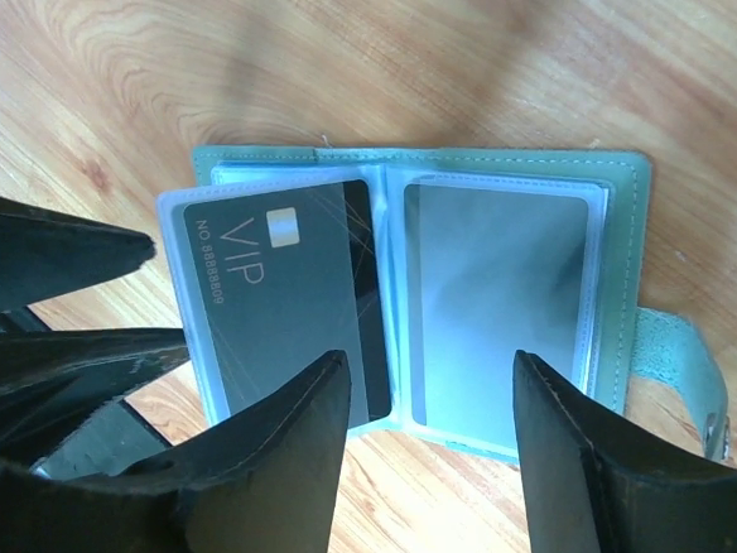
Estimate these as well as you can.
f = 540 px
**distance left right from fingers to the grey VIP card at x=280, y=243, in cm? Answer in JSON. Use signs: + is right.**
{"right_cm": -3.8}

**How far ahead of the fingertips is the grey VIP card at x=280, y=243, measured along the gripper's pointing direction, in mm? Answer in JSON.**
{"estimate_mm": 34}

